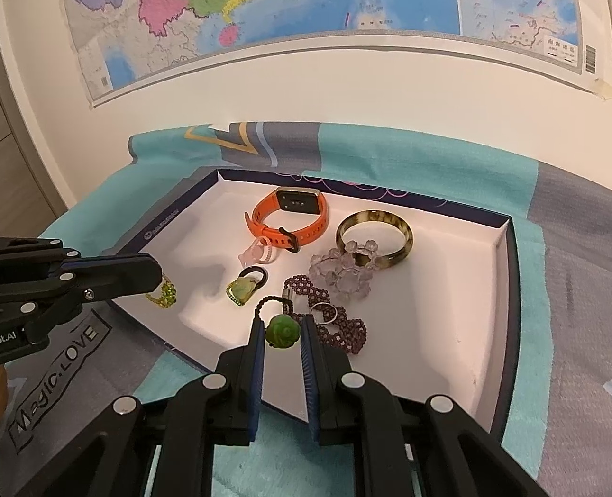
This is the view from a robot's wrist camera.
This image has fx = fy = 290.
distance the spot at pixel (246, 479) to the green rose bead at (282, 330): 0.087 meters
camera depth of the green rose bead at (282, 330): 0.122 meters
dist the spot at pixel (276, 149) to the spot at pixel (327, 48): 0.150 meters
est. distance the spot at pixel (345, 196) to the spot at pixel (301, 280): 0.095 meters
